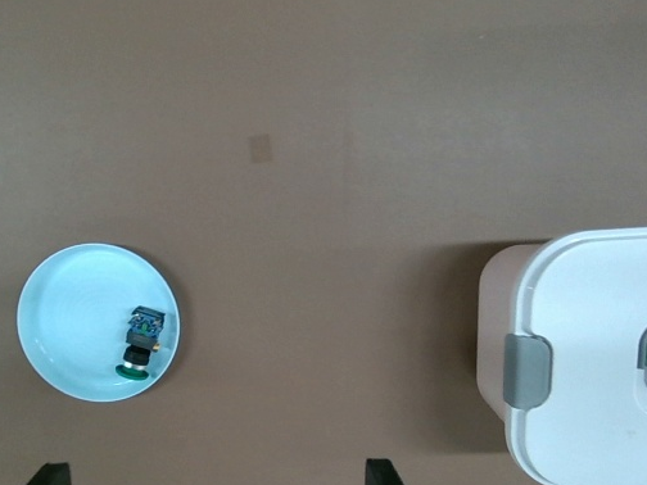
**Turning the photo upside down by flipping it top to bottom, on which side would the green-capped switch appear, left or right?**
left

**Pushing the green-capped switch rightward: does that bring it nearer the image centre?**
yes

